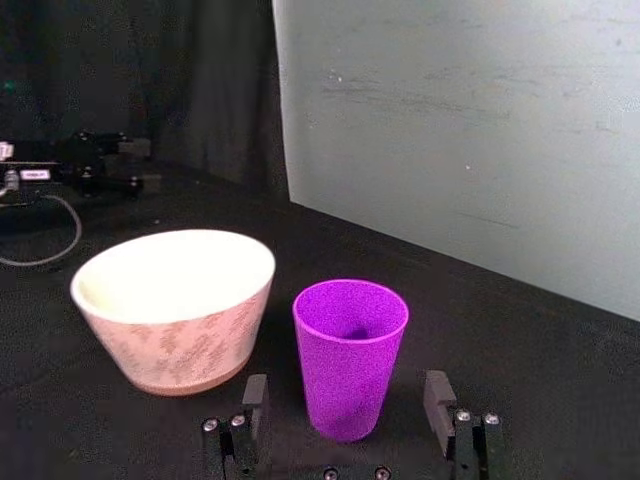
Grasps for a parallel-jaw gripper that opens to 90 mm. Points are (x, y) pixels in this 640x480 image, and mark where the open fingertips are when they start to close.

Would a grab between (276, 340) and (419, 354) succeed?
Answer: Yes

